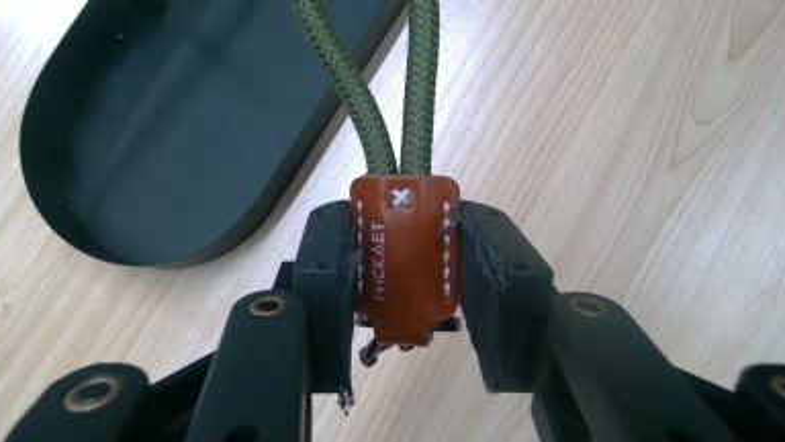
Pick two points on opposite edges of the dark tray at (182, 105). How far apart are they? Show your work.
Actual size ≈ 17.2 cm
Edge pixels: (21, 133), (321, 133)
Size in pixels = 321 - 21 = 300 px
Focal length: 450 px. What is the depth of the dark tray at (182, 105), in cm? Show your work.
Depth = focal length · actual size / size in pixels = 450 · 17.2 / 300 = 25.8 cm
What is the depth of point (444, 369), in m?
0.245
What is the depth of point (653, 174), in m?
0.246
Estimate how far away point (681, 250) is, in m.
0.240
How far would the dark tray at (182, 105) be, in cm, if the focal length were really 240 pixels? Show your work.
Depth = focal length · actual size / size in pixels = 240 · 17.2 / 300 = 13.8 cm
